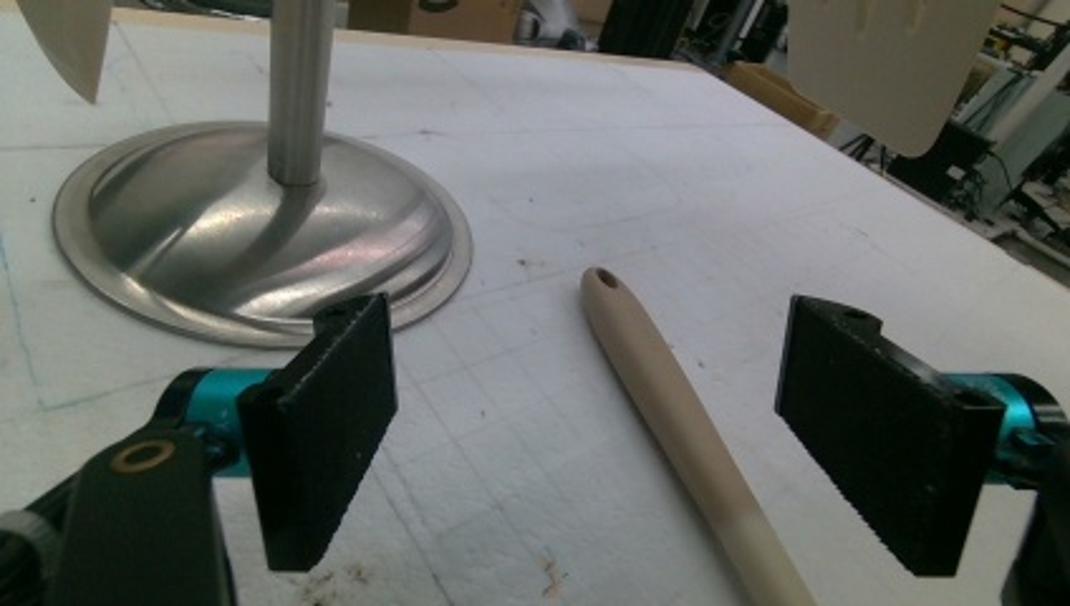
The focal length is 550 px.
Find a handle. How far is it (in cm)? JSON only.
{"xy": [652, 374], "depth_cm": 20.2}
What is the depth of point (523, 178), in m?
0.33
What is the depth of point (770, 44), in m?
3.17
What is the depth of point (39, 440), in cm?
13.3
